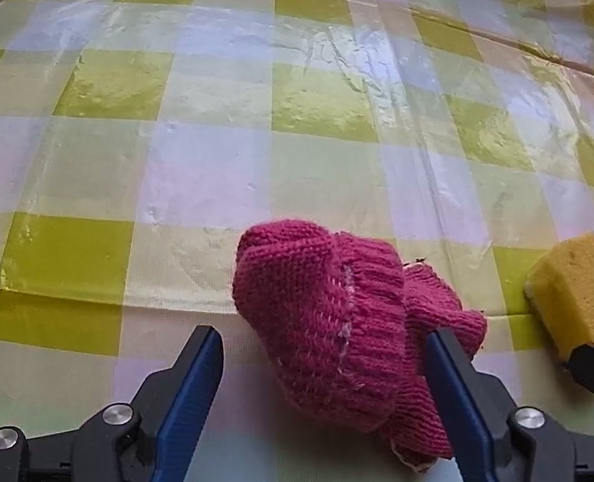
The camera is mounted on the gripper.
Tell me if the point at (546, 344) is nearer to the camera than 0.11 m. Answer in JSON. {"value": false}
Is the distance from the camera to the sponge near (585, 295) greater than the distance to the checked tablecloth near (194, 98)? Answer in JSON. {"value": false}
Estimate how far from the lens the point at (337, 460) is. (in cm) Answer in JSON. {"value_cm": 13.5}
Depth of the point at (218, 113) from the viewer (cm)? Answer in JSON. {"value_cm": 19.8}
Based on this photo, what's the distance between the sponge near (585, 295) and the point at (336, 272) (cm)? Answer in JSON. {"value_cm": 13.2}
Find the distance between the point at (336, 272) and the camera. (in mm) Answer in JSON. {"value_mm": 115}
